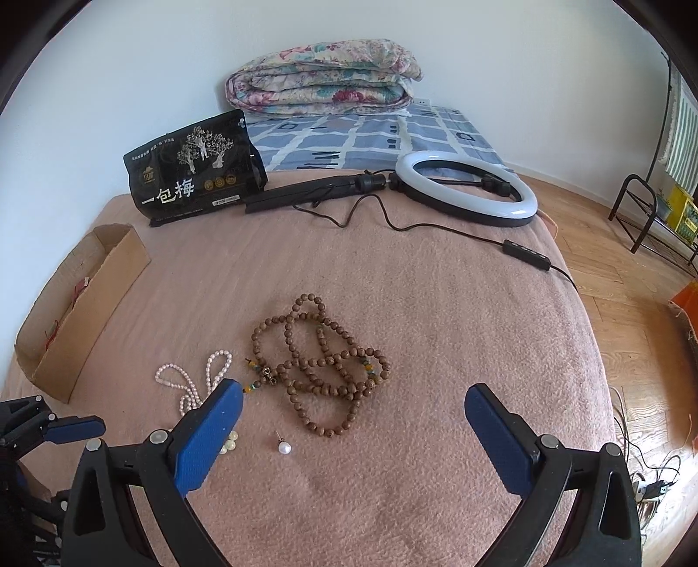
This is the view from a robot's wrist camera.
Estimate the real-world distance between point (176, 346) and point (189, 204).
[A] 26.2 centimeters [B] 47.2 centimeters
A
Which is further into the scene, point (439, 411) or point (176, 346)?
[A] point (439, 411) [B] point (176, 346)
B
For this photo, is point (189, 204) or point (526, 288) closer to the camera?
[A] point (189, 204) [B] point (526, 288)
B
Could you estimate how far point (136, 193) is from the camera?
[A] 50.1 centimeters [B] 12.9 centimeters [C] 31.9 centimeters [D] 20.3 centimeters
C
